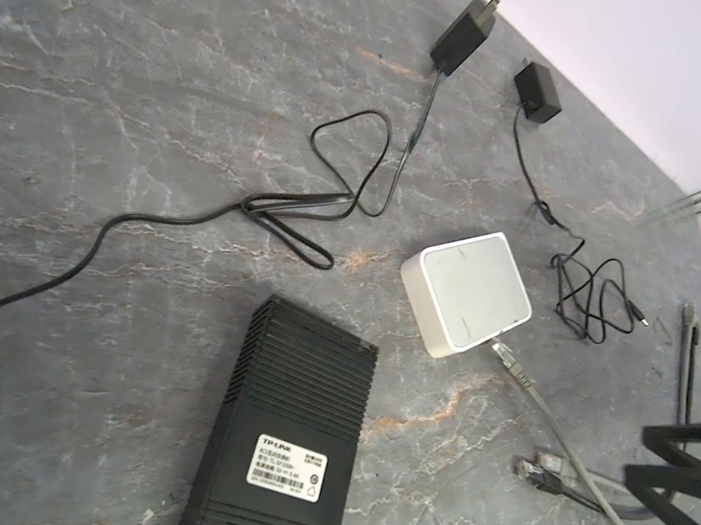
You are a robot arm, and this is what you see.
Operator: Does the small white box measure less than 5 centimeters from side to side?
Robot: no
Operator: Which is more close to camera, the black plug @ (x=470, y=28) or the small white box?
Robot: The small white box, by the look of it.
